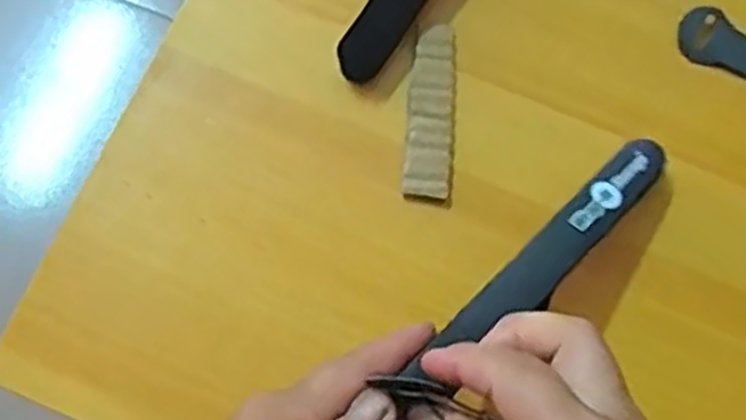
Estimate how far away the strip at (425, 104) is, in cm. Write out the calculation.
Edge pixels: (436, 24), (424, 202)
Real size ≈ 8.2 cm
Apparent size = √((436 − 424)² + (202 − 24)²) = 178 px
Focal length ≈ 860 px
Distance = focal length × real size / apparent size = 860 × 8.2 / 178 = 39.6 cm
